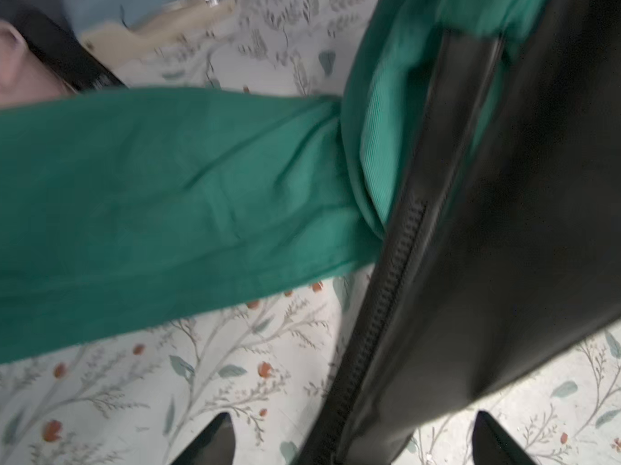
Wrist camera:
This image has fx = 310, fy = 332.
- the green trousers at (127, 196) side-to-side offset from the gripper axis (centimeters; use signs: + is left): 19.0
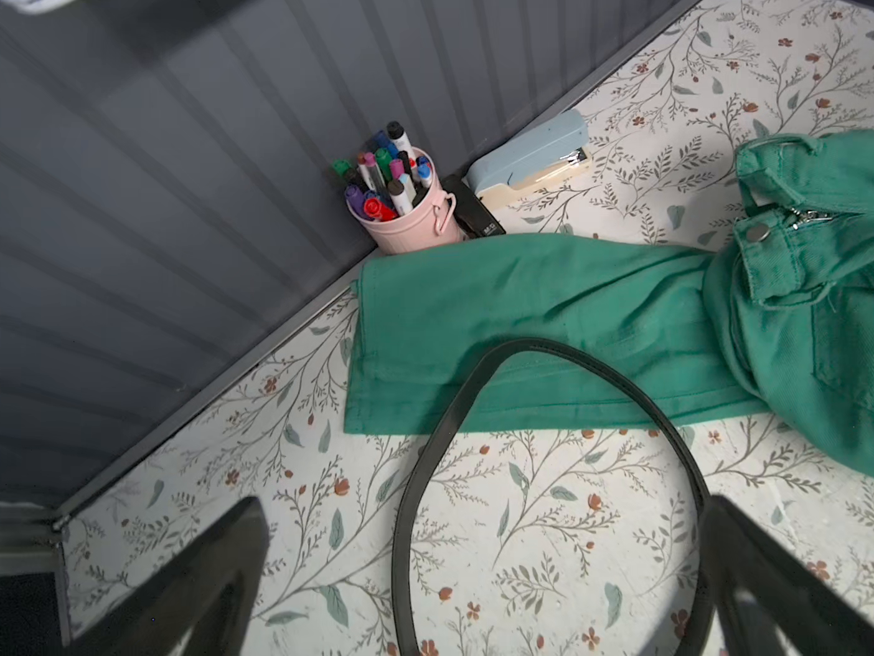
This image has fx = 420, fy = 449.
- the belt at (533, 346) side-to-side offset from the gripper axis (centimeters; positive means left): -5.3
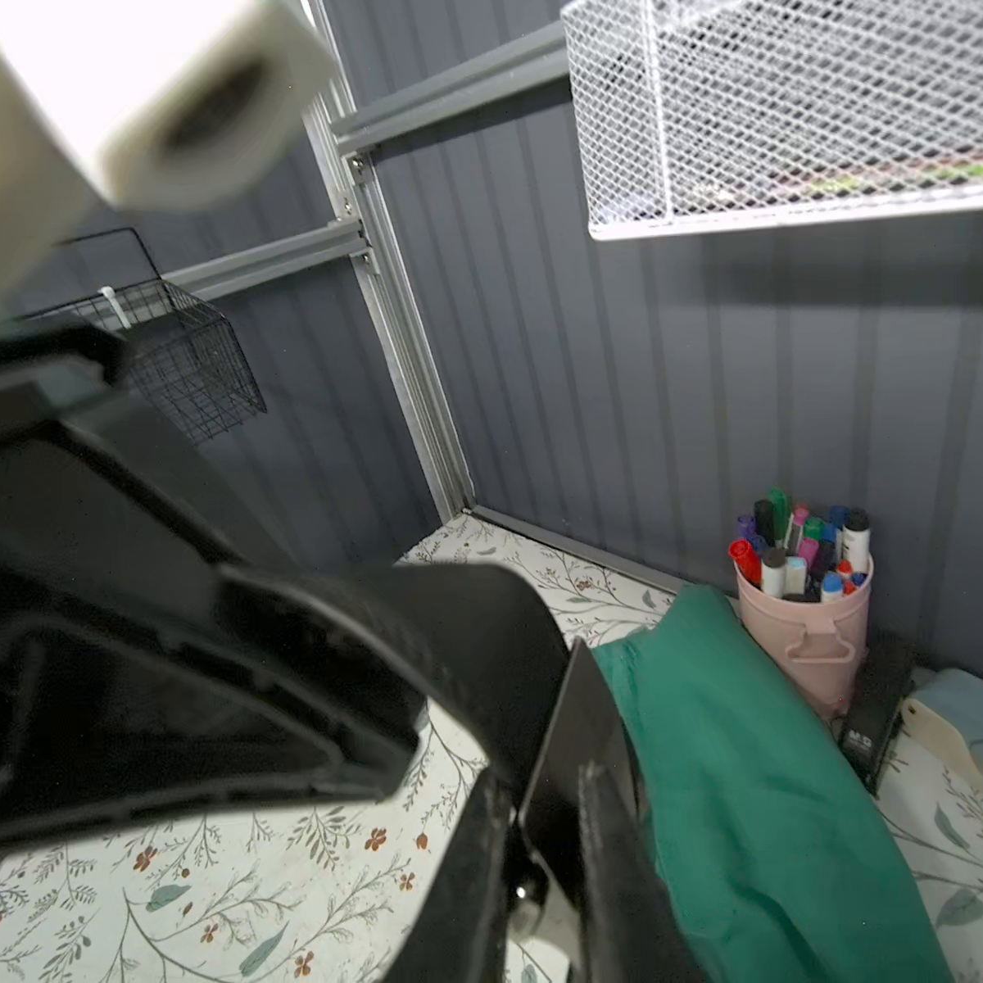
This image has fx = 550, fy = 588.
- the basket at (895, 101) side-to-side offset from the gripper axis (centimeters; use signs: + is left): -13.6
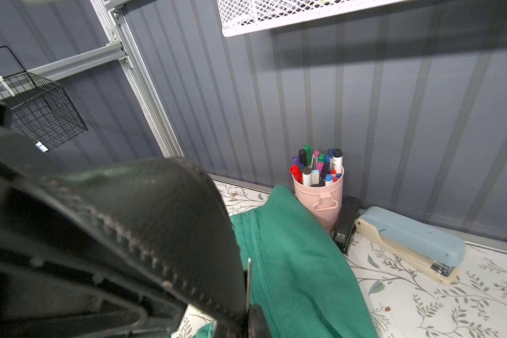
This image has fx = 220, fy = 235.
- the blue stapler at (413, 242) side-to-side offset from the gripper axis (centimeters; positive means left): -26.1
